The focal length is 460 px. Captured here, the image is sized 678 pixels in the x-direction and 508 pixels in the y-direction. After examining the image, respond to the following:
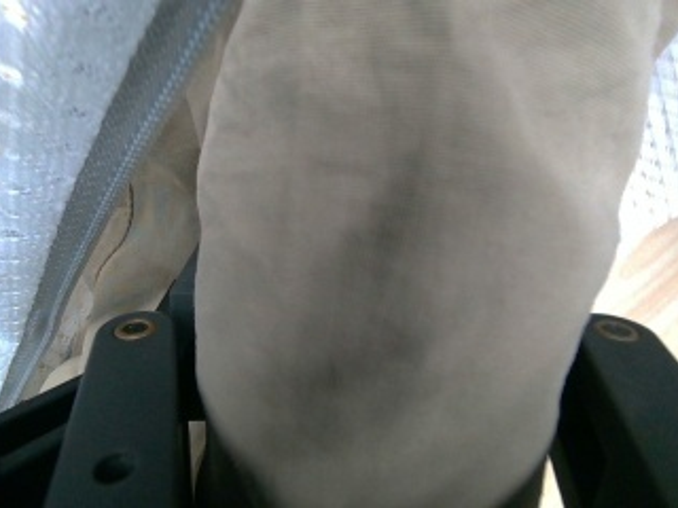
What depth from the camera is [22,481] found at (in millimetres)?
61

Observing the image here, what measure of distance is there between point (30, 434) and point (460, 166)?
72 mm

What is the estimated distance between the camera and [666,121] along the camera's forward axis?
8.01 inches

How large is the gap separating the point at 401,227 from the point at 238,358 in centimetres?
2.9

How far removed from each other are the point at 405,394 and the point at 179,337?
4.2 cm

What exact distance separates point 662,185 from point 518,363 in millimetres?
188

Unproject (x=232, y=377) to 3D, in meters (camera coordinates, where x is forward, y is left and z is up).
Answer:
(0.064, 0.015, -0.017)

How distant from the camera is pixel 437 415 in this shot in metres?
0.059

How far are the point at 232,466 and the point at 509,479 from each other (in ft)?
0.129

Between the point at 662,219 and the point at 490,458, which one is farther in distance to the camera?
the point at 662,219

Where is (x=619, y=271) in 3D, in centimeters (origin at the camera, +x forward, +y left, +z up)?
(19.7, -11.8, -0.8)

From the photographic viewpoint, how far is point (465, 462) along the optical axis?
6.1 centimetres

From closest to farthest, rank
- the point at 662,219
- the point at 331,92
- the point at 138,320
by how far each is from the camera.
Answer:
the point at 331,92, the point at 138,320, the point at 662,219

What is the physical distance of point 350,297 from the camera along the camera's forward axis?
0.188ft

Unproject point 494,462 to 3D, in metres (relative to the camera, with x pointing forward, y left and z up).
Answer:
(0.063, -0.021, -0.028)

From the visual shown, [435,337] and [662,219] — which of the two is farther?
[662,219]

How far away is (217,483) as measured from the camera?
6.8 cm

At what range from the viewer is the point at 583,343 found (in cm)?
7.6

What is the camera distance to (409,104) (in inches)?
2.08

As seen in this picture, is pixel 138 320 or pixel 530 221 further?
pixel 138 320

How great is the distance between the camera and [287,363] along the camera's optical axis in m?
0.060

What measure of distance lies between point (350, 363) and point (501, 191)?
0.091ft

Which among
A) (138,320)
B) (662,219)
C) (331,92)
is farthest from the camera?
(662,219)
